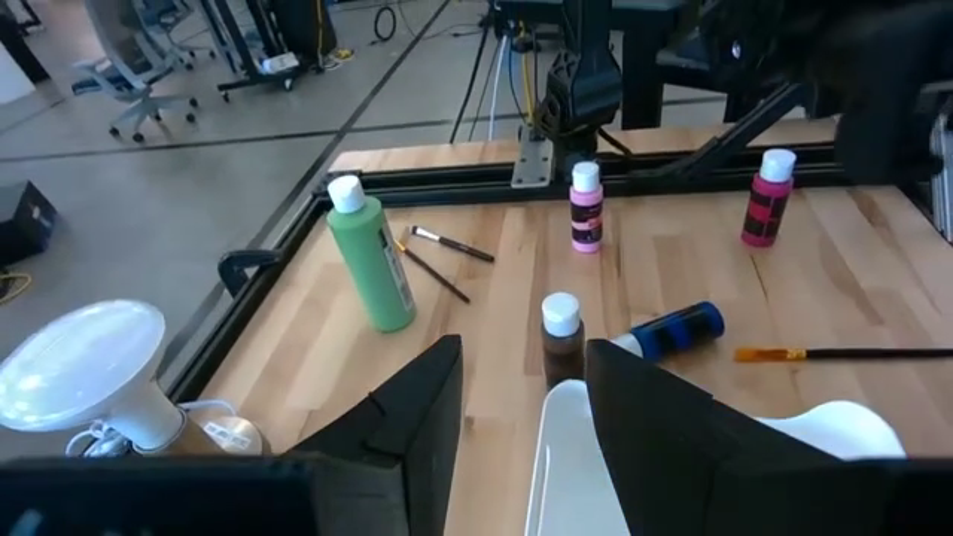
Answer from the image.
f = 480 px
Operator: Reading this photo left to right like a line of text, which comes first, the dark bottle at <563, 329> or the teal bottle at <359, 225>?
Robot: the teal bottle
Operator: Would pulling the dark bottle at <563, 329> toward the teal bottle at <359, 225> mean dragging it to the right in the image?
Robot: no
